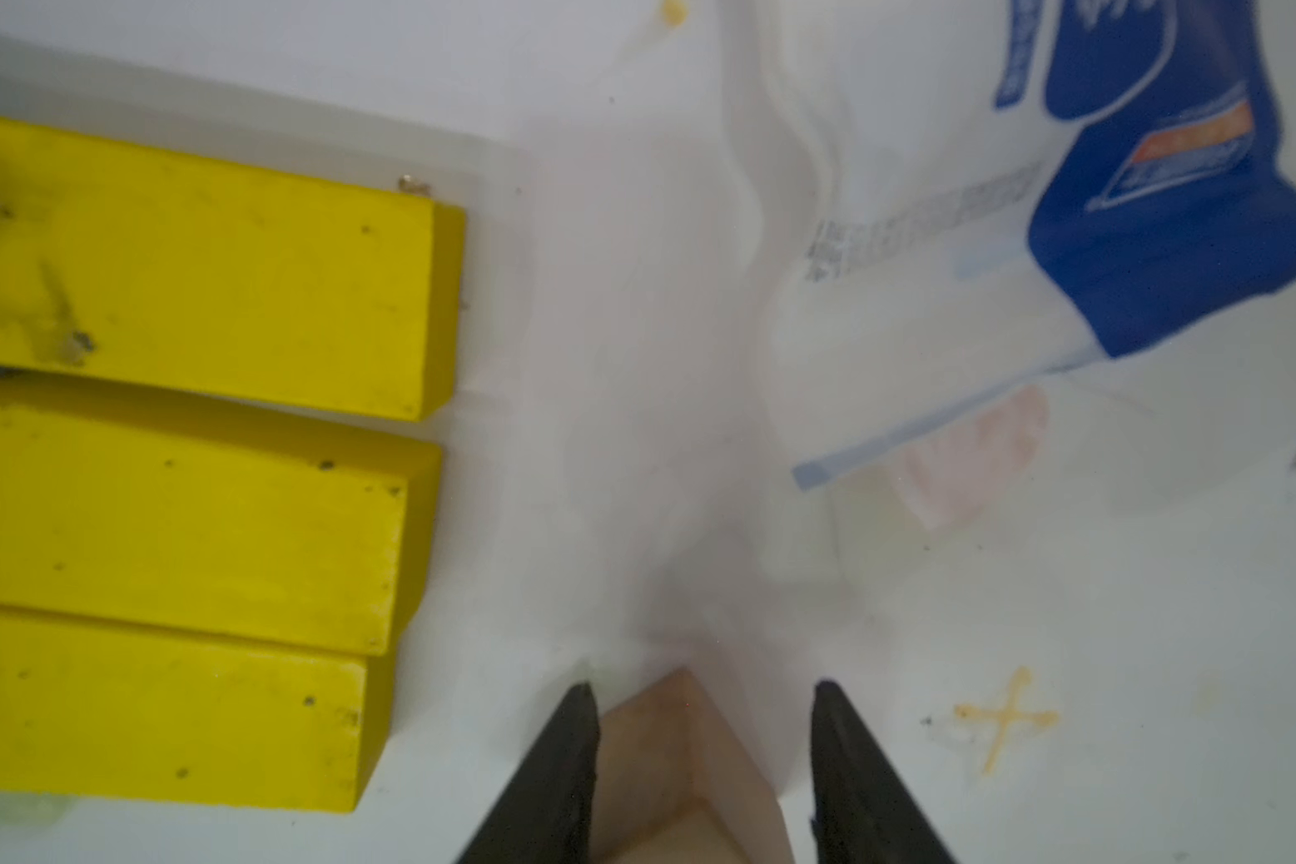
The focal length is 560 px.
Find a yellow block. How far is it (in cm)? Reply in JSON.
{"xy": [126, 262], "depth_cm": 7.6}
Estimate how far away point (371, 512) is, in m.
0.088
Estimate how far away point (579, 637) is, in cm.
11.3
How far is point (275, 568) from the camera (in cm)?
8.8
